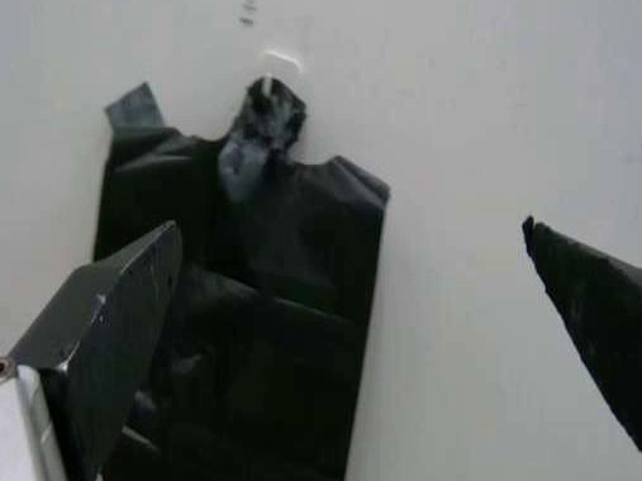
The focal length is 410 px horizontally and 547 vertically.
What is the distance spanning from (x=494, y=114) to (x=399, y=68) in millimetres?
110

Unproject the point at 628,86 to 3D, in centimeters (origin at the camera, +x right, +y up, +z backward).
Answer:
(32.8, 12.3, -43.7)

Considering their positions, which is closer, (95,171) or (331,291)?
(331,291)

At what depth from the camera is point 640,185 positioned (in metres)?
0.437

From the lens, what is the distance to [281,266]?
405mm

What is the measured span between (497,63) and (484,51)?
0.057 feet

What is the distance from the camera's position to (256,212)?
0.410 m

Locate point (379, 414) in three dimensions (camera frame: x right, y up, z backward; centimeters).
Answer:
(6.7, -14.9, -47.2)

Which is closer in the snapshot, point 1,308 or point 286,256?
point 286,256

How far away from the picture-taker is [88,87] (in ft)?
1.631

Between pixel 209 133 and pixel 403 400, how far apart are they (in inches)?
12.75

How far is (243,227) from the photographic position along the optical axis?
16.20 inches

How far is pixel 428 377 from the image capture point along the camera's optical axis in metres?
0.465

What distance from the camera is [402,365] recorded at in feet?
1.535

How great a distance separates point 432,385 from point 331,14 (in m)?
0.336

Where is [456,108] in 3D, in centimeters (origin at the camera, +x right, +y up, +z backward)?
(15.0, 11.0, -45.5)

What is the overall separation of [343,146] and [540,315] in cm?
25.6

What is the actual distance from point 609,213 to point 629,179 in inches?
1.33

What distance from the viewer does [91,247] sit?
500 mm

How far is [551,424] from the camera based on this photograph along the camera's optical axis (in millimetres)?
453
